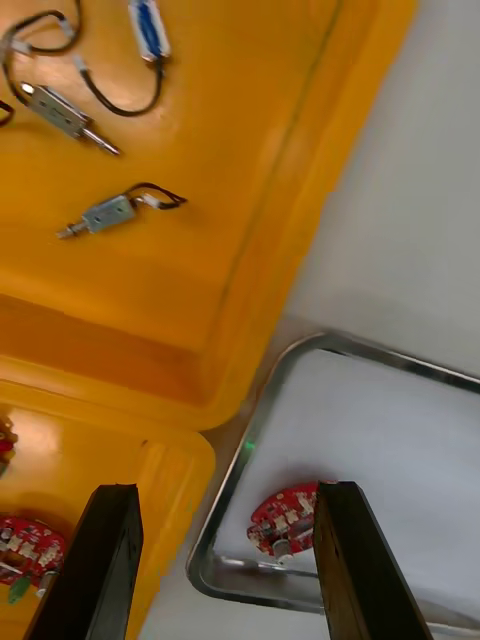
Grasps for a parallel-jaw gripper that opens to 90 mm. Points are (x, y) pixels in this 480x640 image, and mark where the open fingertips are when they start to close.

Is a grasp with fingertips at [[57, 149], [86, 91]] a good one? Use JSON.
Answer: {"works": true}

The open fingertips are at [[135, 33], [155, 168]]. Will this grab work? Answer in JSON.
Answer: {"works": false, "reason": "misses"}

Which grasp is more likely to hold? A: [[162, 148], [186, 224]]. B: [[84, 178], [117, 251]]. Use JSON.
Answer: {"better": "B", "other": "misses"}

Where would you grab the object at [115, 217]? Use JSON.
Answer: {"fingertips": [[86, 189], [113, 243]]}

